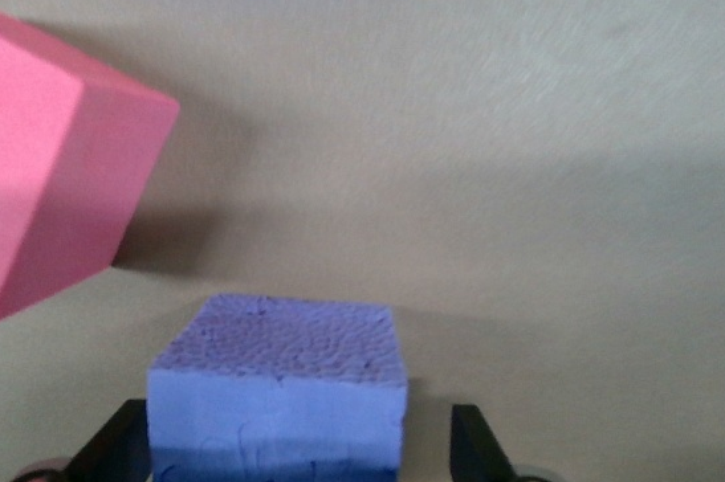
Question: If the red block at (13, 178) were pushed a little toward the right edge of the frame, would it get farther from the centre?
[a] yes [b] no
Answer: [b] no

Question: Would a block dropped immediately to the image-right of the purple block at (278, 403) crowd the space between the purple block at (278, 403) and the red block at (13, 178)?
[a] yes [b] no
Answer: [b] no

